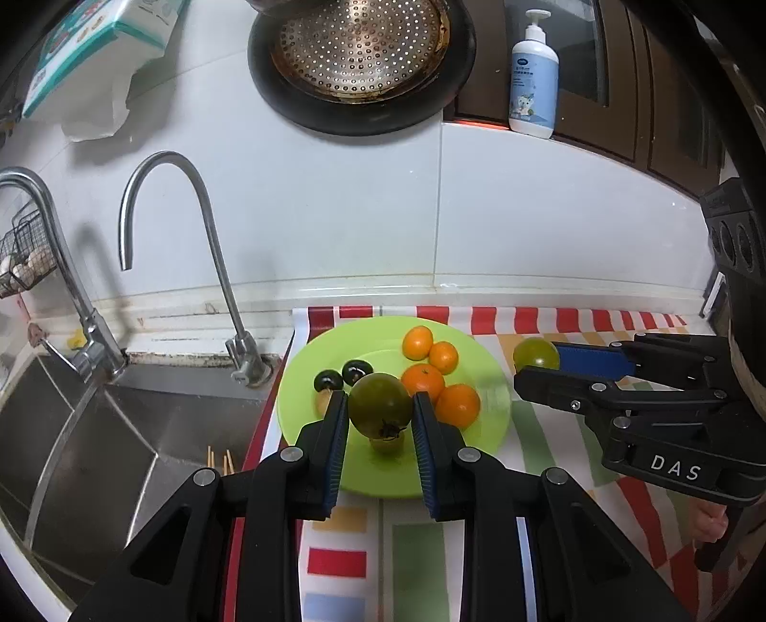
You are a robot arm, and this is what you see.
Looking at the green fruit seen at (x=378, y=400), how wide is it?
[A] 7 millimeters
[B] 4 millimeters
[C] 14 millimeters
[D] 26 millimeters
D
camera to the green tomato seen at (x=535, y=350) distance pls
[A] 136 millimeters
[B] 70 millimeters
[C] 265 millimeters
A
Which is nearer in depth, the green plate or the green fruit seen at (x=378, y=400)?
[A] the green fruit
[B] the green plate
A
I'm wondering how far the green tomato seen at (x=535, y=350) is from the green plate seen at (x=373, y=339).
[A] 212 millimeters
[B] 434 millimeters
A
